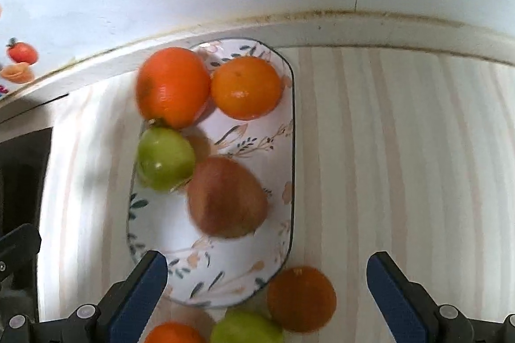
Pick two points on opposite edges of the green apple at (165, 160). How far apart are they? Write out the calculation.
Physical size ≈ 5.7 cm
Edge pixels: (159, 191), (172, 129)
Size in the image = √((172 - 159)² + (191 - 129)²) = 63 px
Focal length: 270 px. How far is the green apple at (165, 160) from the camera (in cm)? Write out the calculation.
Distance = focal length × physical size / size in the image = 270 × 5.7 / 63 = 24.4 cm
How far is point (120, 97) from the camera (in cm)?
31.7
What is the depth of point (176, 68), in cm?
22.1
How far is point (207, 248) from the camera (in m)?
0.24
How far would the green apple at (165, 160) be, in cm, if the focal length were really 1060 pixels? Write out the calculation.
Distance = focal length × physical size / size in the image = 1060 × 5.7 / 63 = 95.9 cm
